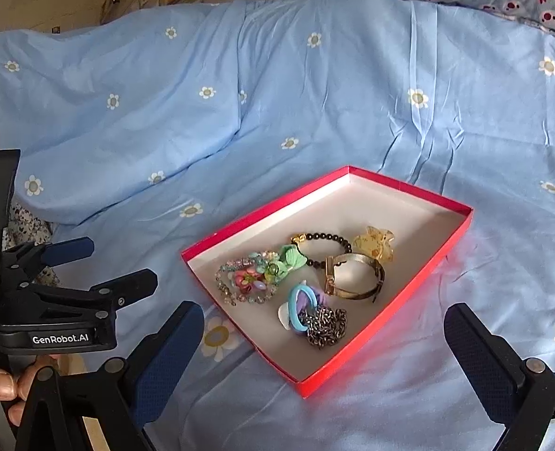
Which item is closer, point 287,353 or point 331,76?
point 287,353

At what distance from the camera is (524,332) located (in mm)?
161

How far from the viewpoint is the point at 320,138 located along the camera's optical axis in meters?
0.66

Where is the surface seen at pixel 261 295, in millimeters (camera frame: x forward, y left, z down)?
(282, 17, 69)

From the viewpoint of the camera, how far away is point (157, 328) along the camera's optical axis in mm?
315

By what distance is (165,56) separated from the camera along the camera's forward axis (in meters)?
0.76

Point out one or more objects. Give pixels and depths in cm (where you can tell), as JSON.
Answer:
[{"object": "yellow clip", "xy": [374, 248], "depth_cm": 28.3}, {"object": "dark chain", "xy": [326, 327]}, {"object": "gold watch", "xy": [356, 281], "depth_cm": 27.4}, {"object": "shallow red box", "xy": [410, 287], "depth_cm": 22.7}]

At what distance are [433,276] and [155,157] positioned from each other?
0.68 meters

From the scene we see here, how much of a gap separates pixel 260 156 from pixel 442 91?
0.45 metres

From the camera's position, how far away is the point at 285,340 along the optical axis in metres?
0.23

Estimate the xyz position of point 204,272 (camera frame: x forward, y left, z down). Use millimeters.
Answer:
(326, 85, 54)

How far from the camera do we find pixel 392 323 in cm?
22.0

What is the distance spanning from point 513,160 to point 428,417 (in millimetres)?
486

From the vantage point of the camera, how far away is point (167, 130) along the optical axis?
0.73m

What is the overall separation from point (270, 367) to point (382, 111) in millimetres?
557

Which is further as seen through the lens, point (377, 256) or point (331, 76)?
point (331, 76)

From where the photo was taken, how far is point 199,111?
31.54 inches

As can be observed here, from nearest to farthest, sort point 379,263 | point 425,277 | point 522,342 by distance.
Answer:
point 522,342 < point 425,277 < point 379,263
